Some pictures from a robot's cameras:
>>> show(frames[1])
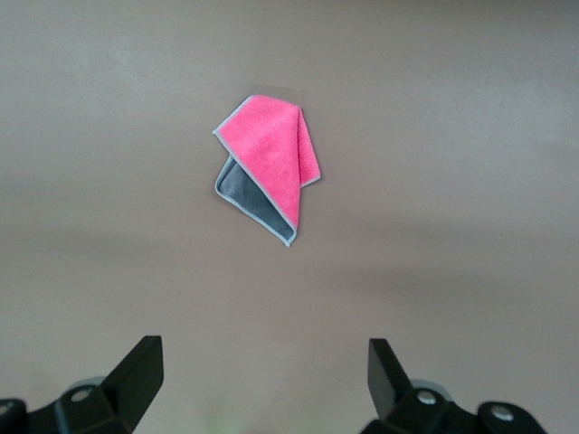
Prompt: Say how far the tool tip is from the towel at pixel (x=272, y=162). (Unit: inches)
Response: 15.9

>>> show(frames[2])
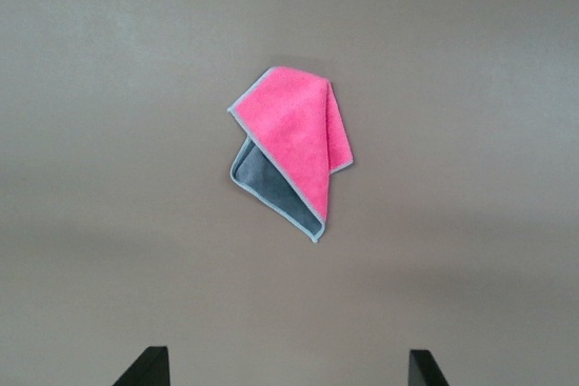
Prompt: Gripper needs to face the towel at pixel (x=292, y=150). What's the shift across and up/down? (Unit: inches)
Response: left: 0.9; up: 3.7

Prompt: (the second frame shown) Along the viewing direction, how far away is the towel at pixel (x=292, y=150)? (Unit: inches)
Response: 21.3

